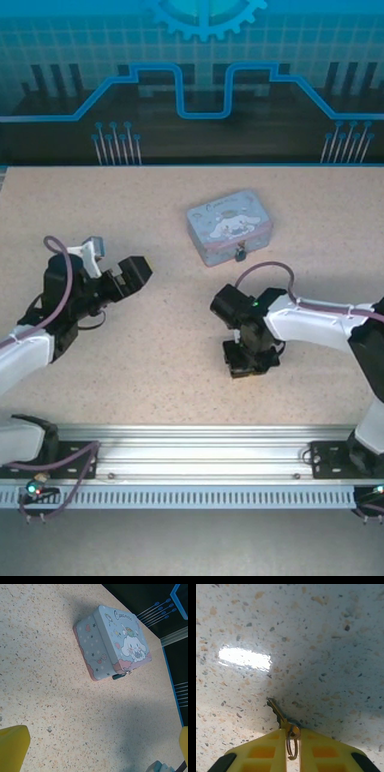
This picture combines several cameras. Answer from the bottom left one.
Query: How far off is the pale blue tin at <109, 643> from the fingertips in each gripper direction, in centimetres? Roughly is fine.
Result: 1 centimeter to the right / 1 centimeter up / 20 centimeters forward
